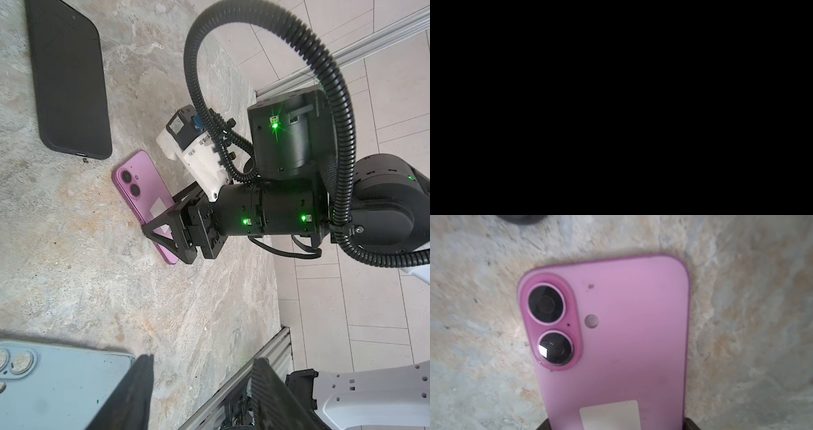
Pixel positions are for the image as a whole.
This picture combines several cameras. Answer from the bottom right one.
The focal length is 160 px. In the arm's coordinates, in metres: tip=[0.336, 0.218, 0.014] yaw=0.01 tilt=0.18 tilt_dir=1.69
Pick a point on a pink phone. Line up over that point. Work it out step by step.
Pink phone: pixel (616, 342)
Where the gripper would land: (612, 428)
Offset right in the picture: about 0.003 m
Offset up in the picture: about 0.053 m
Picture right, in the arm's axes = (cos(yaw), sin(yaw)) = (cos(0.01), sin(0.01)) = (1.000, 0.010)
Picture up, in the arm's axes = (-sin(yaw), cos(yaw)) = (-0.010, 1.000)
Move = offset right * picture right + offset up * picture up = 0.003 * (1.000, 0.010) + 0.053 * (-0.010, 1.000) = (0.002, 0.053) m
New position = tip + move = (0.336, 0.218) + (0.002, 0.053) = (0.338, 0.271) m
Distance to move = sqrt(0.002^2 + 0.053^2) = 0.053 m
Lined up before moving (within 0.02 m)? 0.053 >= 0.02, so no
